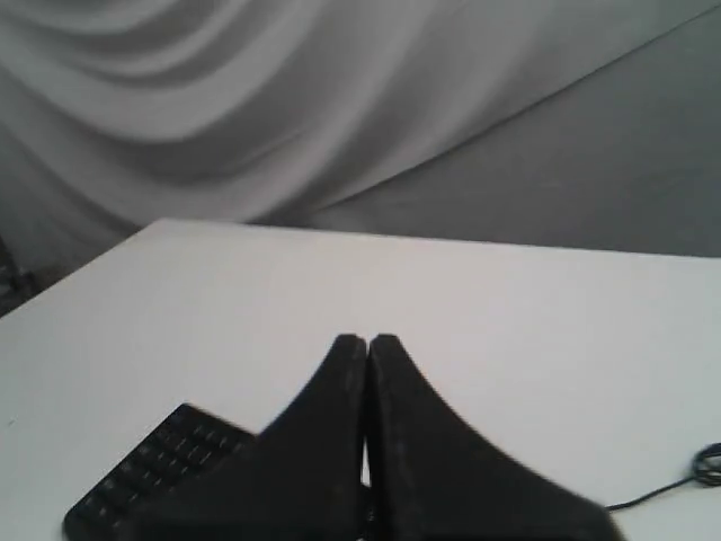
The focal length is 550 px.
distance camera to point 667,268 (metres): 0.602
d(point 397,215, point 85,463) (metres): 0.935
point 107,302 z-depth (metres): 0.872
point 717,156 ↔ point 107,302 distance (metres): 1.039
